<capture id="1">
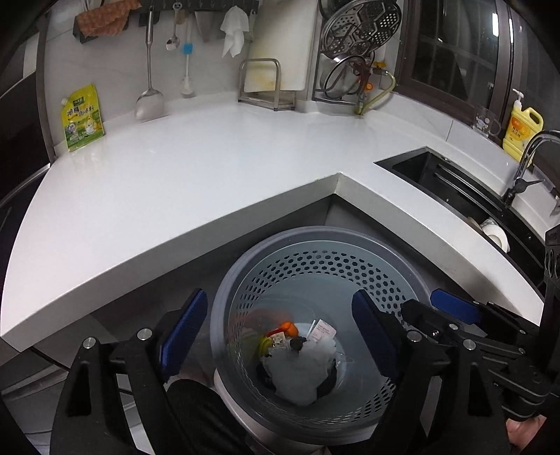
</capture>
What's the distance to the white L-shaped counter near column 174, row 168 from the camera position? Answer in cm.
Approximately 25.7cm.
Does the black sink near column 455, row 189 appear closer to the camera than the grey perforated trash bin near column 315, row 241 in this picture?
No.
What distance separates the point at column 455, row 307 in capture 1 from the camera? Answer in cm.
Approximately 13.8cm.
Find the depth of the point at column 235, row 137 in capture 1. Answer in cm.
Approximately 35.6cm.
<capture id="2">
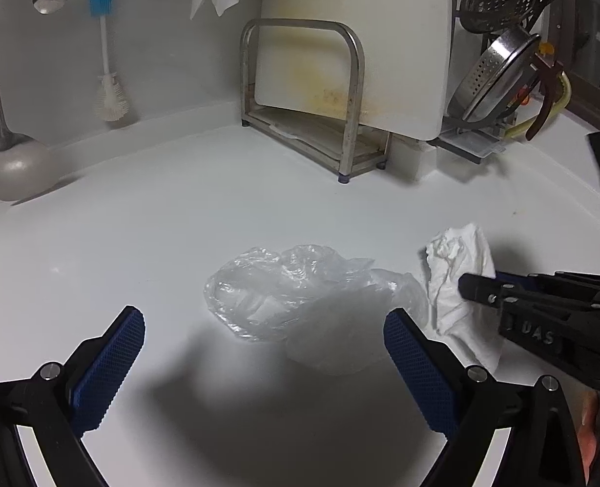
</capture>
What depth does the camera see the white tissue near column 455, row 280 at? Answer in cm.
Approximately 19.7cm.
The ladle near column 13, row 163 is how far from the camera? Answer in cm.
Approximately 19.8cm.
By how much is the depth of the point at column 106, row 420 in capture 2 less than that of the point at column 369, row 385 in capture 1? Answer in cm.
14.1cm.
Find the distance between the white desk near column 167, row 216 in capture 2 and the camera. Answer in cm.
Approximately 25.5cm.
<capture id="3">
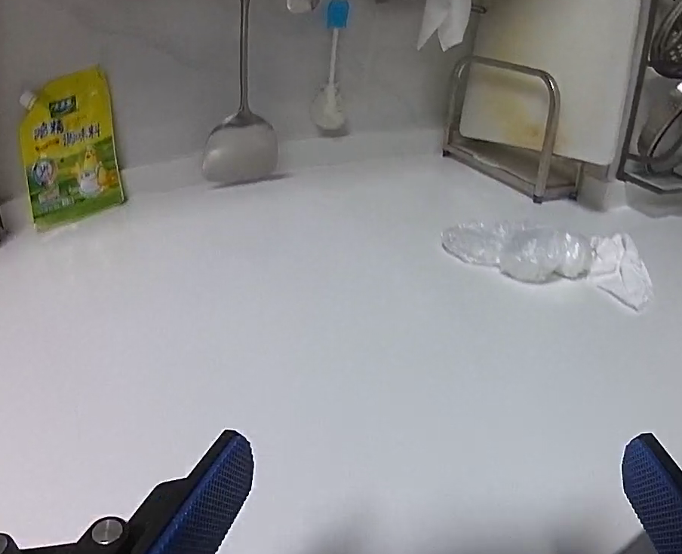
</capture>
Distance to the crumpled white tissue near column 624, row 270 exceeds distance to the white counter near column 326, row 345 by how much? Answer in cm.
Approximately 5.7cm.
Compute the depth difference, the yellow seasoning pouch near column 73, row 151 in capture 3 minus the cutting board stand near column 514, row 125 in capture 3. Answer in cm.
Approximately -7.8cm.
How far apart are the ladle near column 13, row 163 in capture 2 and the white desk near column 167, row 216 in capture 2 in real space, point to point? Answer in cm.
Approximately 19.7cm.
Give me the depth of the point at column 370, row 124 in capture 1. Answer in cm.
Approximately 60.5cm.
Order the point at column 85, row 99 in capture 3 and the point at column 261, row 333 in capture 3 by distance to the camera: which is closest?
The point at column 261, row 333 in capture 3.
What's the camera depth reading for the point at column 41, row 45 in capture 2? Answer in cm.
Approximately 18.6cm.
